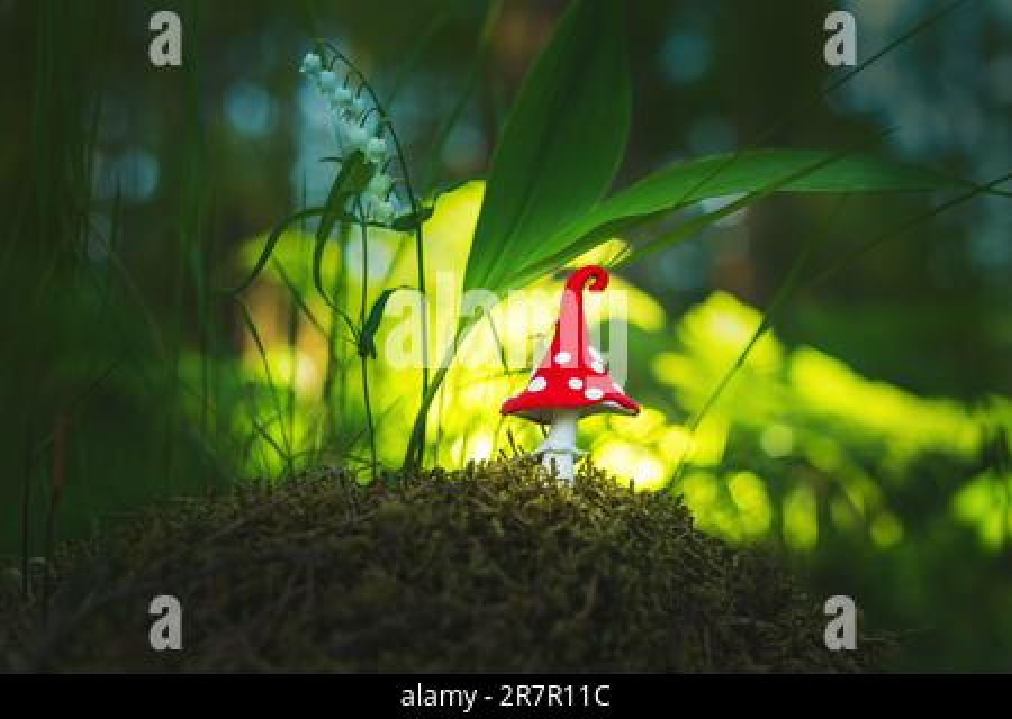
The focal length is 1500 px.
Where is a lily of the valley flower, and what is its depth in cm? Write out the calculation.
Location: (358, 138)
Opposite edges: (313, 52), (392, 221)
Size in pixels = sqrt((392 - 313)^2 + (221 - 52)^2) = 187 px
Real size: about 7.3 cm
Depth = focal length * real size / size in pixels = 1500 * 7.3 / 187 = 58.6 cm
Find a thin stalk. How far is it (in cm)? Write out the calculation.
Location: (419, 228)
Opposite edges: (329, 43), (419, 461)
Size in pixels = sqrt((419 - 329)^2 + (461 - 43)^2) = 428 px
Real size: about 16.6 cm
Depth = focal length * real size / size in pixels = 1500 * 16.6 / 428 = 58.2 cm
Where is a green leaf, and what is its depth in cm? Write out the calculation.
Location: (725, 183)
Opposite edges: (513, 268), (963, 183)
Size in pixels = sqrt((963 - 513)^2 + (268 - 183)^2) = 458 px
Real size: about 17.7 cm
Depth = focal length * real size / size in pixels = 1500 * 17.7 / 458 = 58.0 cm
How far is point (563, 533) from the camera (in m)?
0.547
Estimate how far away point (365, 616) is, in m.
0.501
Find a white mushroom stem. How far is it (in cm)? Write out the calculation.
Location: (561, 443)
Opposite edges: (558, 477), (565, 410)
Size in pixels = sqrt((565 - 558)^2 + (477 - 410)^2) = 67 px
Real size: about 2.7 cm
Depth = focal length * real size / size in pixels = 1500 * 2.7 / 67 = 60.4 cm
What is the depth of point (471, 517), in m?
0.547
